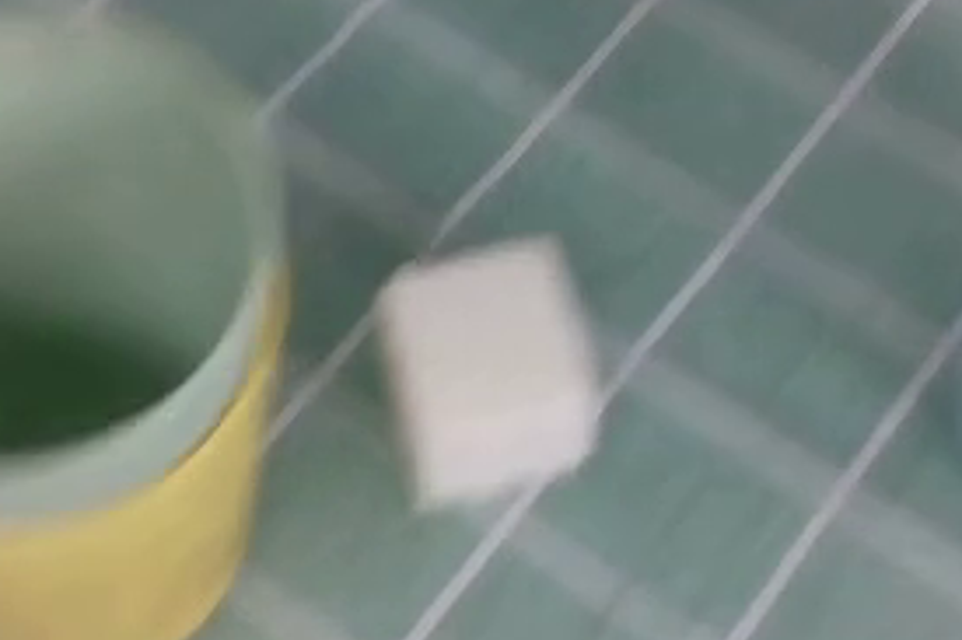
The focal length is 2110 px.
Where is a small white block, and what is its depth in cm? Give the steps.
Position in the image: (487, 368)
Opposite edges: (462, 255), (519, 486)
Size in the image = √((519 - 462)² + (486 - 255)²) = 238 px
Actual size ≈ 5.0 cm
Distance = focal length · actual size / size in the image = 2110 · 5.0 / 238 = 44.3 cm
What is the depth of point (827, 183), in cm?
49.0
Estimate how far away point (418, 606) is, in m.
0.437
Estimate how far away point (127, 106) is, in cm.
32.8
